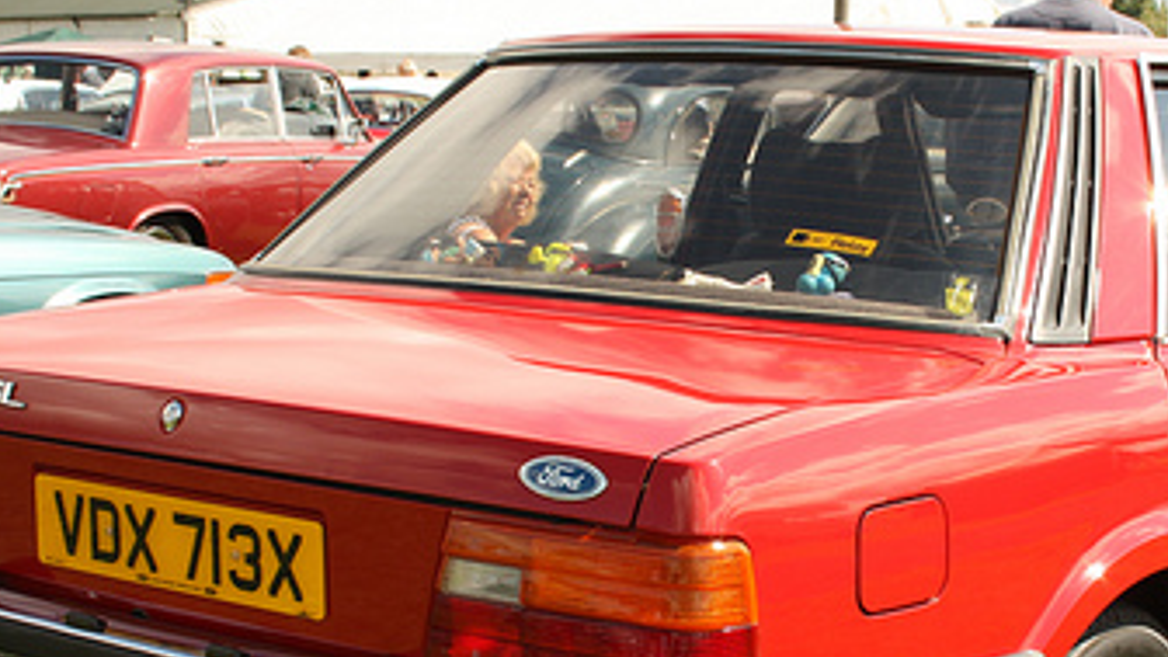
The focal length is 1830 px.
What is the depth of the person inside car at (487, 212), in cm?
316.6
